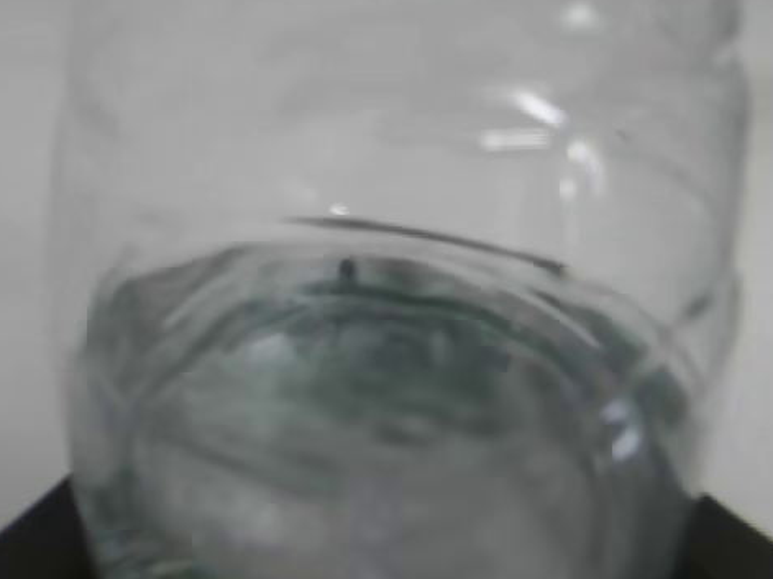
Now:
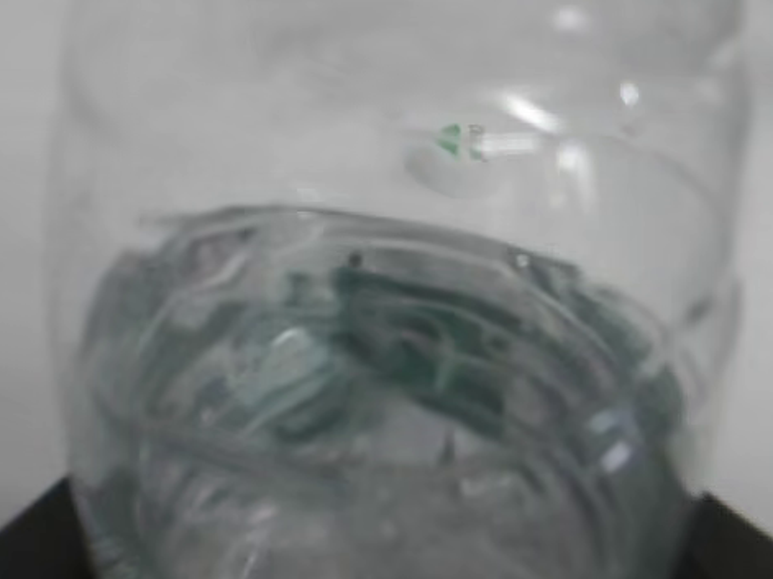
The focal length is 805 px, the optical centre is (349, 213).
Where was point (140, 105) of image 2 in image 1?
[54, 143]
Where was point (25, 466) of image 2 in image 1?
out of view
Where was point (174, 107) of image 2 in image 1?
[90, 143]
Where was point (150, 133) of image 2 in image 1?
[64, 171]
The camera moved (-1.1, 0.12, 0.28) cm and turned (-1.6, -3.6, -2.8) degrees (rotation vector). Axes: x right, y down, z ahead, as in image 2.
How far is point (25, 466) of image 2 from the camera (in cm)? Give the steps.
Same point in image 1: out of view, so can't triangulate
Estimated depth: about 18.5 cm
